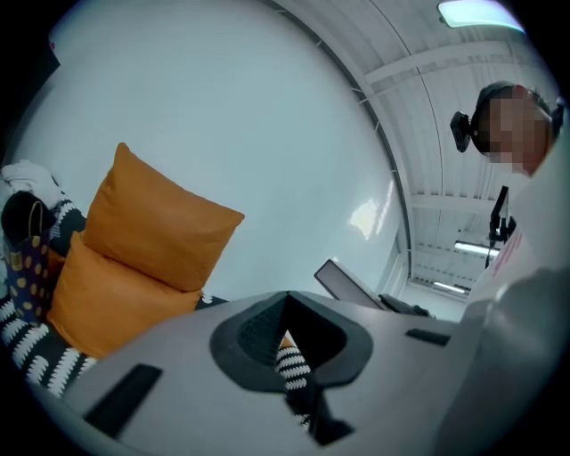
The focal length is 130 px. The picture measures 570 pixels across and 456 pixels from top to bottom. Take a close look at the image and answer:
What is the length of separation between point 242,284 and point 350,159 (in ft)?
3.328

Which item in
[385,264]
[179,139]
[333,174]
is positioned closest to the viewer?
[179,139]

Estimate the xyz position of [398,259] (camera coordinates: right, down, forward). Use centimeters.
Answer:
(258.4, 75.2, 246.9)

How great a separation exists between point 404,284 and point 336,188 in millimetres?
4424

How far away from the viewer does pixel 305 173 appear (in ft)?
2.125

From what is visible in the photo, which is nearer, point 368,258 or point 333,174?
point 333,174

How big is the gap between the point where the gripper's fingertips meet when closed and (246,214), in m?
0.452

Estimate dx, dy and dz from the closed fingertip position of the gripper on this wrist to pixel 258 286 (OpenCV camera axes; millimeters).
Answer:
(-128, 226, 481)

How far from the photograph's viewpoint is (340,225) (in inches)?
33.51

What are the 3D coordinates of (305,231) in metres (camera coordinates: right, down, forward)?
(0.112, 0.024, 0.695)

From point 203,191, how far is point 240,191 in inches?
5.42

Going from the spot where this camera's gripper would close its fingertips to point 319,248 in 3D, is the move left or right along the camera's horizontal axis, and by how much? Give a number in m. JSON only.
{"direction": "right", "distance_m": 0.195}

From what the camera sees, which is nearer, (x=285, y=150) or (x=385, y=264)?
(x=285, y=150)

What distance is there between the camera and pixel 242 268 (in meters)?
0.541

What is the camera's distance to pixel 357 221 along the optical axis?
96.5 centimetres

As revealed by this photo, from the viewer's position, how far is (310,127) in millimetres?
626

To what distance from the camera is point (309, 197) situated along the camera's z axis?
0.679 metres

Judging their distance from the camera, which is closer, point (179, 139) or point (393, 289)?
point (179, 139)

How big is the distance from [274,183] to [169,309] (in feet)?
1.922

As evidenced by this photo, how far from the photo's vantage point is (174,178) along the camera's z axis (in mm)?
364

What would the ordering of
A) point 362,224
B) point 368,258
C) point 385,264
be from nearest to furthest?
point 362,224 < point 368,258 < point 385,264

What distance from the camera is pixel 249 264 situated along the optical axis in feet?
1.824

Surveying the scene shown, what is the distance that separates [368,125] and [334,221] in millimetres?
1040

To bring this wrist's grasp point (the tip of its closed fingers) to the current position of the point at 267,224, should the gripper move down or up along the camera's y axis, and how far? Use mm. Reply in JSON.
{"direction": "up", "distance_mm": 61}

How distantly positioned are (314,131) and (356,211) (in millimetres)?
632

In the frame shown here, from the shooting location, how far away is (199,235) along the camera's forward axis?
346 millimetres

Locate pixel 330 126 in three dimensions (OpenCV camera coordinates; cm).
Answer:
(29.0, -63.2, 70.4)
